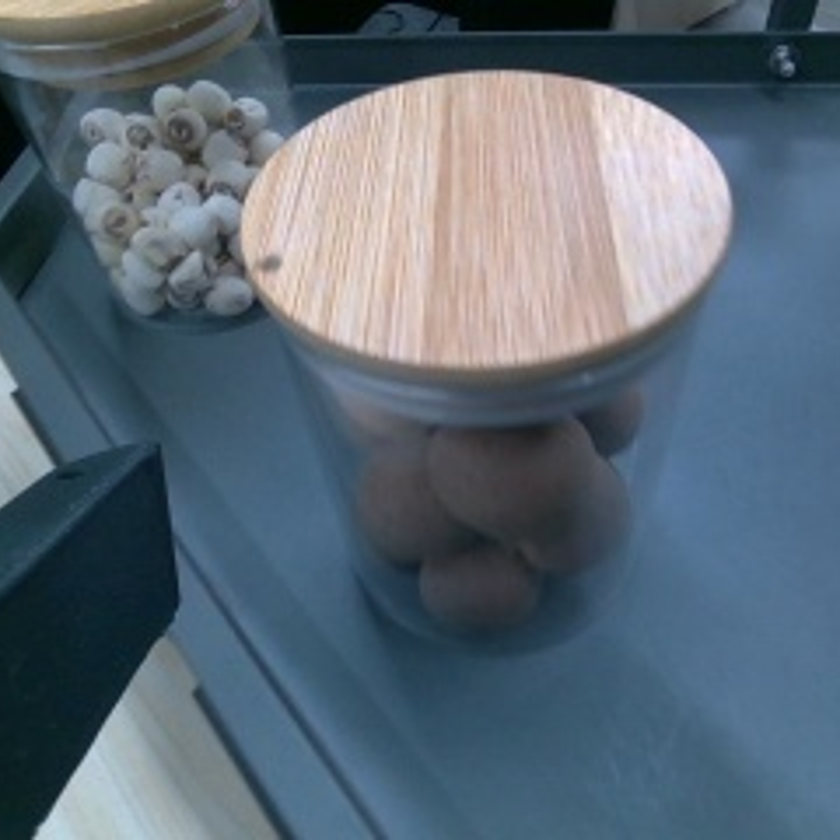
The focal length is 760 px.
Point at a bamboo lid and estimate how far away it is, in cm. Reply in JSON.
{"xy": [484, 222], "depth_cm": 10.2}
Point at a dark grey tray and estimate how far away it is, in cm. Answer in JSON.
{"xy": [743, 712], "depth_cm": 14.4}
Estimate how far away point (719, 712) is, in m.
0.144
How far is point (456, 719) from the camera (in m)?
0.146
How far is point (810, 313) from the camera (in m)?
0.207
